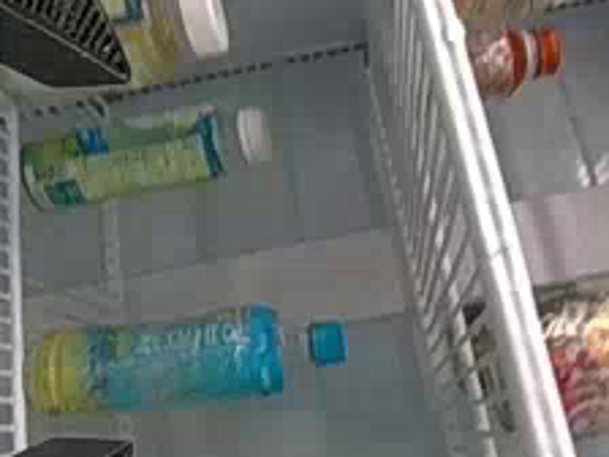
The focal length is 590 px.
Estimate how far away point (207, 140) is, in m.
0.421
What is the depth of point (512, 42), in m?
0.441
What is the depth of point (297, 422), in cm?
54.5
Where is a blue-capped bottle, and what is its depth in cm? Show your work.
Location: (210, 360)
Endpoints: (28, 382), (344, 340)
Size in pixels = √((344 - 28)² + (382 - 340)²) = 319 px
Actual size ≈ 20.2 cm
Distance from the camera = focal length · actual size / size in pixels = 590 · 20.2 / 319 = 37.4 cm
